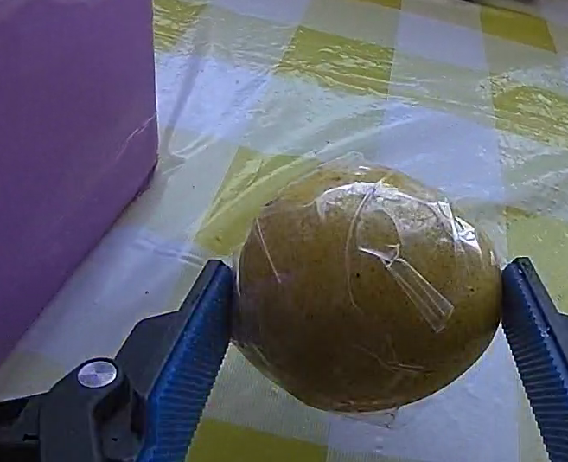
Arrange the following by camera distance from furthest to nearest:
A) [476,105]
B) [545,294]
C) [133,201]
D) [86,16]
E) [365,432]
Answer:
[476,105]
[133,201]
[365,432]
[86,16]
[545,294]

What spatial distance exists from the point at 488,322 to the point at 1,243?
115 millimetres

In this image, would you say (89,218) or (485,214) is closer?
(89,218)

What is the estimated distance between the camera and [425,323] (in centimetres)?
9.9

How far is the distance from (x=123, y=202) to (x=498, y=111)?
19.2 cm

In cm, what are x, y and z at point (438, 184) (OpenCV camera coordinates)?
(6.4, -1.9, 21.5)

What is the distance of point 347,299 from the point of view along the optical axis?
0.099m

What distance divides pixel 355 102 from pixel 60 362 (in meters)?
0.174

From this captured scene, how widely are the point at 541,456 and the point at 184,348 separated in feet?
0.387

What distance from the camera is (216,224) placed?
189 millimetres

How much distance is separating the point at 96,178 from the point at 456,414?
0.130 metres

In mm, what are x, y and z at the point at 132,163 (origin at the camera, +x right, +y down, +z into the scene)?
(-53, -22, 179)

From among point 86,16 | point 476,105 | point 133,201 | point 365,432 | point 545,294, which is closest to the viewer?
point 545,294

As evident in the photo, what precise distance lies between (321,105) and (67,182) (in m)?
0.136

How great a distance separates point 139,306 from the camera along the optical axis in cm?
16.4

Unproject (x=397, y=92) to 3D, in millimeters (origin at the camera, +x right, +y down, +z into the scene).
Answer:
(56, -69, 257)

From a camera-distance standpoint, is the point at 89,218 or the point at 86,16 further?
the point at 89,218

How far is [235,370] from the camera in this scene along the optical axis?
155 millimetres

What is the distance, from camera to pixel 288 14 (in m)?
0.299

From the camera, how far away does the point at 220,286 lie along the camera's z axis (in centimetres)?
11.2

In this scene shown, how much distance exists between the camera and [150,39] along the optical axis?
6.13 inches

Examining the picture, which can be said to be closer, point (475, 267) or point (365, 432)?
point (475, 267)

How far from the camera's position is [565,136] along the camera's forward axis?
25.1 cm
